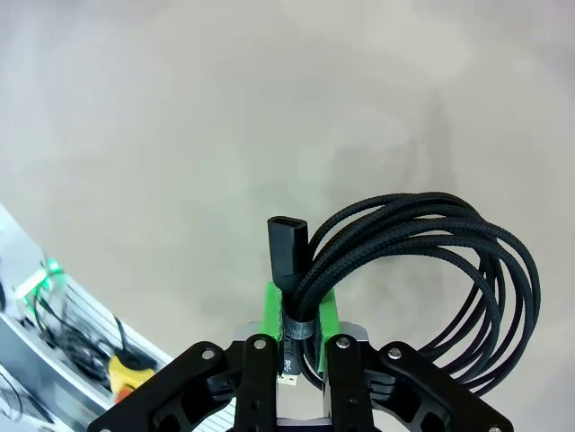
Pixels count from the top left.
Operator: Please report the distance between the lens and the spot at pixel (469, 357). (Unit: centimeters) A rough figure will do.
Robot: About 14 cm
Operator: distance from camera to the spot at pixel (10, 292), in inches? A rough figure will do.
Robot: About 16 in
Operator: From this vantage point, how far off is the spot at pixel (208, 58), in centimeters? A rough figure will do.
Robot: About 19 cm
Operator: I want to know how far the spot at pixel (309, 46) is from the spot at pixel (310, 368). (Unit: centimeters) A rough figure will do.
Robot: About 18 cm
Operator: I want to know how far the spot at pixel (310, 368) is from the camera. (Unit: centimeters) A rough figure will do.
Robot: About 15 cm
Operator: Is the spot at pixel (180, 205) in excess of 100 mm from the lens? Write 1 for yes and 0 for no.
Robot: 1
